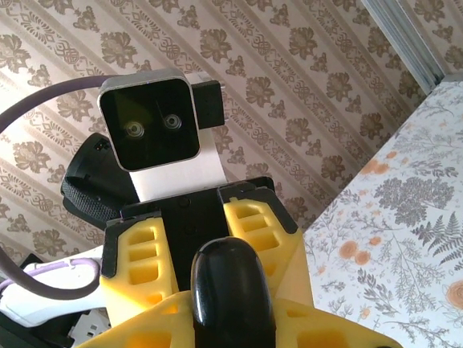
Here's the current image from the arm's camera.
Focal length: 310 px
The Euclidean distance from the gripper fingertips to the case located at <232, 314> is 2.2 cm.
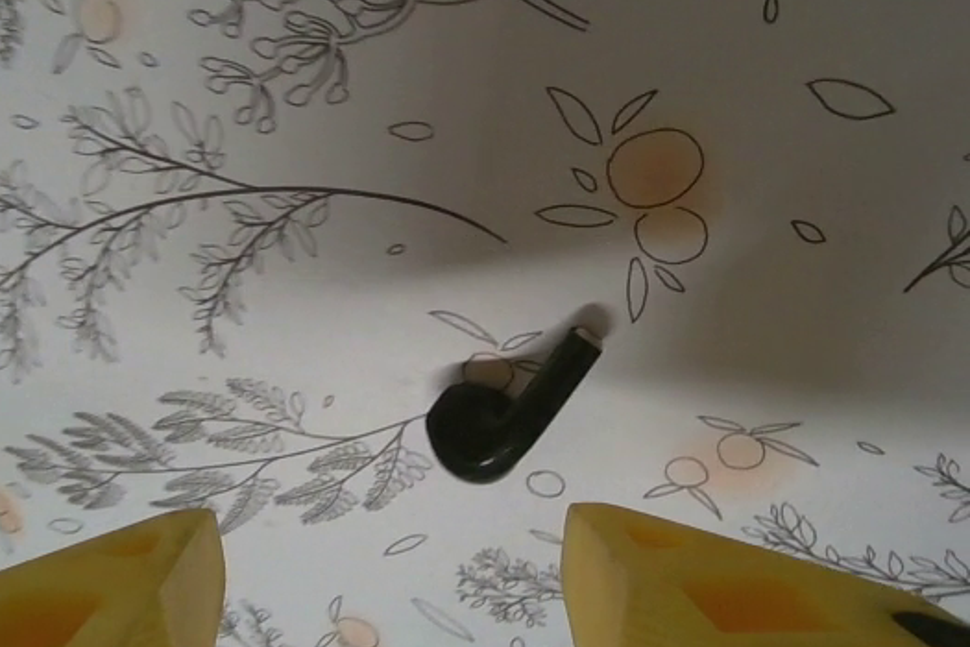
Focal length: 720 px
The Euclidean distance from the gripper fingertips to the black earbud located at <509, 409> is 3.2 cm.
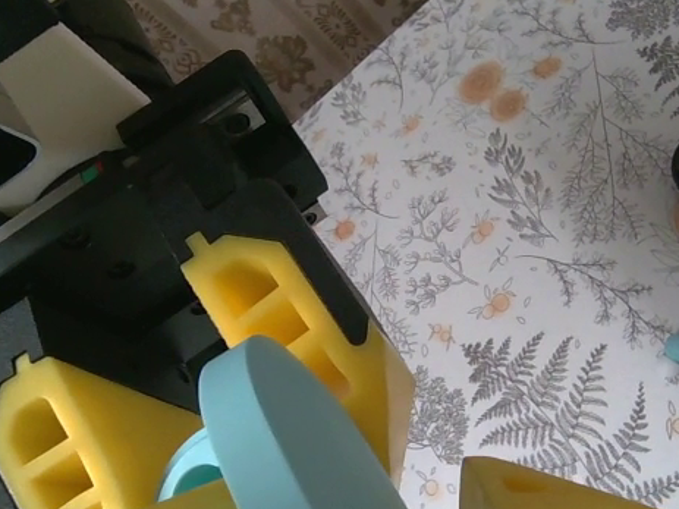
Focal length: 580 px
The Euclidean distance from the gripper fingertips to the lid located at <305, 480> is 3.3 cm.
